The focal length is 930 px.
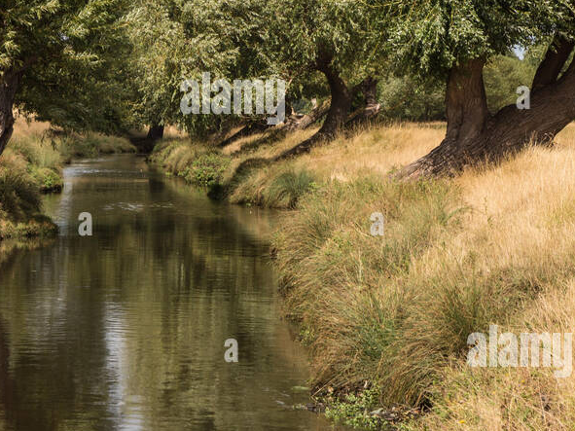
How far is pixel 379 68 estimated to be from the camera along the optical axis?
39936 millimetres

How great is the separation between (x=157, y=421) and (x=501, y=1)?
18.4 metres

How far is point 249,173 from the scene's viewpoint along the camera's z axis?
139ft

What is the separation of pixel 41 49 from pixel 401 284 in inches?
650

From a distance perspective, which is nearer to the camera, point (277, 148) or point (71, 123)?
point (71, 123)

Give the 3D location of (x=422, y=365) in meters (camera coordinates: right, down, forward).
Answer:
(1.60, 1.78, 11.35)

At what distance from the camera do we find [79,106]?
31462 mm

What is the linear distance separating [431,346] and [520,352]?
1.53m

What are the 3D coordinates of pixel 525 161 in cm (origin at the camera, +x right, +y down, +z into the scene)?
(599, -139, 2367)

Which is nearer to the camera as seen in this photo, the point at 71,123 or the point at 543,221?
the point at 543,221

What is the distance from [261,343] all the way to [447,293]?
4636 mm

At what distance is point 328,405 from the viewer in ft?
39.7

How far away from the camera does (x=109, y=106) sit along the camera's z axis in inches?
1325

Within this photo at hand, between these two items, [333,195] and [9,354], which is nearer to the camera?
[9,354]

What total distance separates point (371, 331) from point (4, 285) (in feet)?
34.4

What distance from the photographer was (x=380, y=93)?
52.5 metres

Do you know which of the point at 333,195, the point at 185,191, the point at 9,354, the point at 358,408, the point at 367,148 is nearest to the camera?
the point at 358,408

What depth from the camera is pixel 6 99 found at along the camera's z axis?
2717 cm

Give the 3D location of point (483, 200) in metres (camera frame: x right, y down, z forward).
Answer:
(4.05, -0.32, 19.54)

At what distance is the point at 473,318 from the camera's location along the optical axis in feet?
37.8

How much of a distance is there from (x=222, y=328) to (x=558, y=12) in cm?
1385

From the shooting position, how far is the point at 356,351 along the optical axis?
12.5 meters

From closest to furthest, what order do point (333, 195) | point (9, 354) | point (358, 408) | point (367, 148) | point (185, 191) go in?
point (358, 408) → point (9, 354) → point (333, 195) → point (367, 148) → point (185, 191)
